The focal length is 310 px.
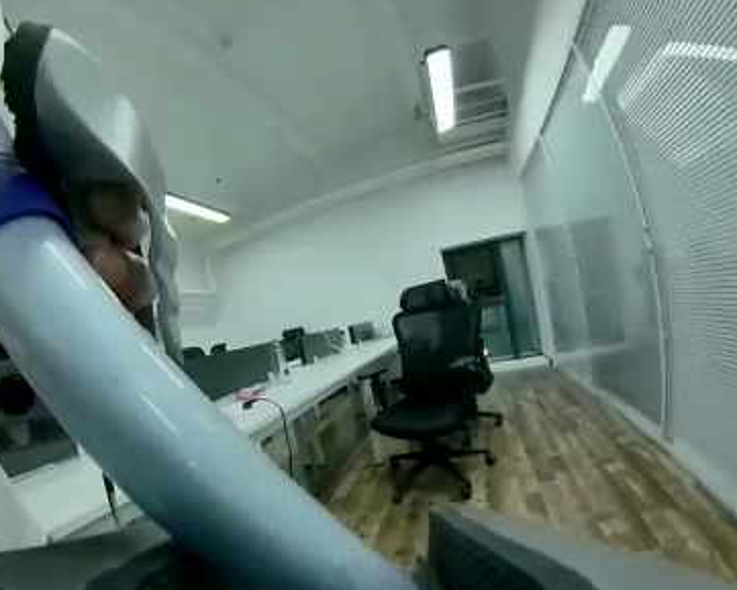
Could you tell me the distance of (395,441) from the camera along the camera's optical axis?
89.30 inches

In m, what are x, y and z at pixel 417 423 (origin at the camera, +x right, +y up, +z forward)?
(0.264, -0.654, 1.485)

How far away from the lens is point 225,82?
2664 mm

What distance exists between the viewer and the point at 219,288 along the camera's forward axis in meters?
5.147

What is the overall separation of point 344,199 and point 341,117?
122.1 cm

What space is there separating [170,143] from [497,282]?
4620 millimetres

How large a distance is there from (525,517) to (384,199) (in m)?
4.217

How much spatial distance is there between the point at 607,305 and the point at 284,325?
4210 millimetres

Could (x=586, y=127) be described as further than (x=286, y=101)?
No

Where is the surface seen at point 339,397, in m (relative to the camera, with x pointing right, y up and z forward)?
(-0.402, -1.461, 4.227)

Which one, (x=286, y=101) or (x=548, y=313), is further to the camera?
(x=548, y=313)

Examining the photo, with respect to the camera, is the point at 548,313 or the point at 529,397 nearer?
the point at 529,397

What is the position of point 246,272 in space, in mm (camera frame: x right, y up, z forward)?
(-2057, 430, 5017)

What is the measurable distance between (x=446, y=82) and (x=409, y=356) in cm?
238.2

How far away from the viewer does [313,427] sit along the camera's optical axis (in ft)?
7.212

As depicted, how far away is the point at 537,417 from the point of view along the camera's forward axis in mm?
2251

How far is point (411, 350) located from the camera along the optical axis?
6.611ft

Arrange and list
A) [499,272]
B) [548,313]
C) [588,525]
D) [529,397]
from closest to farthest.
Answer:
[588,525], [529,397], [548,313], [499,272]

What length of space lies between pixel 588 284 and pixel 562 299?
79.7 cm

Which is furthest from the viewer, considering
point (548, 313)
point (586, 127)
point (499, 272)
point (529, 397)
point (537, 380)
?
point (499, 272)

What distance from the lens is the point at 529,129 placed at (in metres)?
2.901

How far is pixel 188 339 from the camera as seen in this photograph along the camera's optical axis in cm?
463.3

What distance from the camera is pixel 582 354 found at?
8.880 ft
